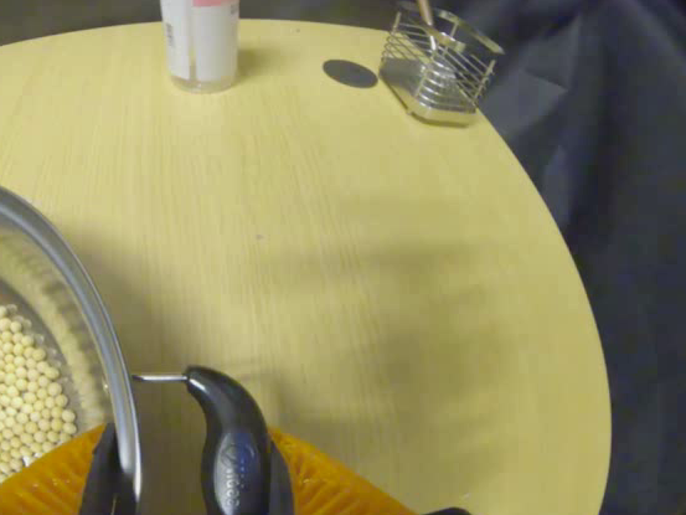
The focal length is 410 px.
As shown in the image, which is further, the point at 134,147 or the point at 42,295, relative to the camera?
the point at 134,147

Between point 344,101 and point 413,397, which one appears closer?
point 413,397

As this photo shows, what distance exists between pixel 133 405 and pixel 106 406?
4.4cm

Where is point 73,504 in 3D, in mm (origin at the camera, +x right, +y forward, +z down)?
(-59, 64, 72)

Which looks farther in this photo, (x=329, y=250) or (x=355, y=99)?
(x=355, y=99)

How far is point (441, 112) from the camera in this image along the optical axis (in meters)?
0.35

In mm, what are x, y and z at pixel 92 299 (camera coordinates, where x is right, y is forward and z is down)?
(-79, 107, 15)

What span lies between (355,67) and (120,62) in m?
0.25

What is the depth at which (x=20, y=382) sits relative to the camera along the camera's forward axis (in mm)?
130

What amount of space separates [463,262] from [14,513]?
28.1cm

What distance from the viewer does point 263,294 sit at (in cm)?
20.9

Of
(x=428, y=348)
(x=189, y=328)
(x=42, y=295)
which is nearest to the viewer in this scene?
(x=42, y=295)

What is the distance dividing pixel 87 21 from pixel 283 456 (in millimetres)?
510

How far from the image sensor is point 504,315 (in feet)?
0.86

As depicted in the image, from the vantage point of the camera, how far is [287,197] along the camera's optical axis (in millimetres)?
254

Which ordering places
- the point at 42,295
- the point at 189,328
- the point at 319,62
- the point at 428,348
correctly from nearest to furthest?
the point at 42,295 → the point at 189,328 → the point at 428,348 → the point at 319,62

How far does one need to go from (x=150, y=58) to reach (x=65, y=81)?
0.09m

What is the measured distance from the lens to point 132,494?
0.280 ft

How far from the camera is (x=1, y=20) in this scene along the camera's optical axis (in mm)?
251

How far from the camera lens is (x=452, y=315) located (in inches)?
9.67

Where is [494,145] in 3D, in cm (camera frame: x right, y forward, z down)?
(17.2, 39.1, -12.9)

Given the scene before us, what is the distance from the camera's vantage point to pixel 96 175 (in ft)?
0.70

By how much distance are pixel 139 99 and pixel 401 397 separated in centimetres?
30.8
